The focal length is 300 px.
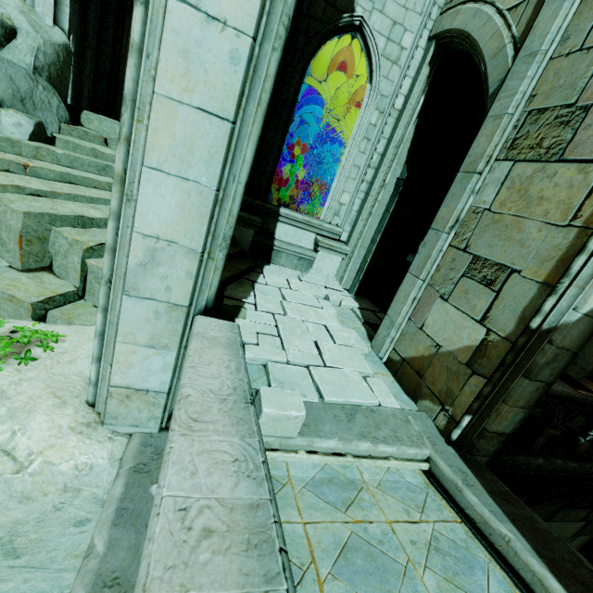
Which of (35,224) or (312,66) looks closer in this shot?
(35,224)

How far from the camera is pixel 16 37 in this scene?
519 cm

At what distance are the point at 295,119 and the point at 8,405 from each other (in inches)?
611

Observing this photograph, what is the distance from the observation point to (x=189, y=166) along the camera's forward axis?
1849 millimetres

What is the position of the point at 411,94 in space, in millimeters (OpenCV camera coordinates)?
(2787, -4869, 7164)

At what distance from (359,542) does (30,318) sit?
15.0ft

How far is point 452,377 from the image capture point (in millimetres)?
4215

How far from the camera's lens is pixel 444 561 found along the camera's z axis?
2.67 meters

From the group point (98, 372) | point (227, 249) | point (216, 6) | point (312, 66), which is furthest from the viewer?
point (312, 66)

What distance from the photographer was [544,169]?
3.68 meters

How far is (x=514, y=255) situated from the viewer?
3783 mm

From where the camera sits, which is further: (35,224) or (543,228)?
(35,224)

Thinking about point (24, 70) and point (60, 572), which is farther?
point (24, 70)

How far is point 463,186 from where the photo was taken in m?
4.75

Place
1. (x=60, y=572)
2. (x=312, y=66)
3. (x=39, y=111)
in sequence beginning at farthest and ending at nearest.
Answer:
(x=312, y=66), (x=39, y=111), (x=60, y=572)

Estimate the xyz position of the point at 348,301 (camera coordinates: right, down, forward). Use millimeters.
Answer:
(1390, 135, 7871)

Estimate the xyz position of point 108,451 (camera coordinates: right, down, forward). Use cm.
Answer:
(-152, 126, 240)

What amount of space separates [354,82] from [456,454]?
45.0 feet

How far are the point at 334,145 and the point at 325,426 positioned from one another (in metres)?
12.2

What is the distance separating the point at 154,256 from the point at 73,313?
2.97 metres

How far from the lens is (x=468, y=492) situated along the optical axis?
321 cm

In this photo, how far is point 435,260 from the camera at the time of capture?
497 cm

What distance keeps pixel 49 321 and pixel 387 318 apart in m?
5.41
